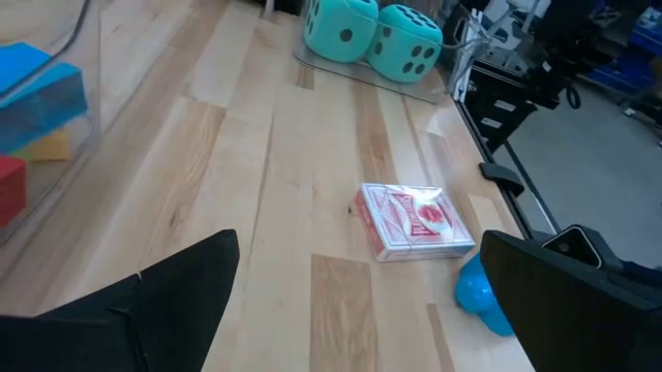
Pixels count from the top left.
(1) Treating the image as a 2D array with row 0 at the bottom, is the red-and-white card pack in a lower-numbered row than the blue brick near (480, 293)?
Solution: No
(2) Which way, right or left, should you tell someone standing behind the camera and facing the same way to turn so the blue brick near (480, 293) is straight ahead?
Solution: Right
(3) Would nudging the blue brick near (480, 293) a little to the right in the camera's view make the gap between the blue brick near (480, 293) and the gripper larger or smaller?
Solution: Larger
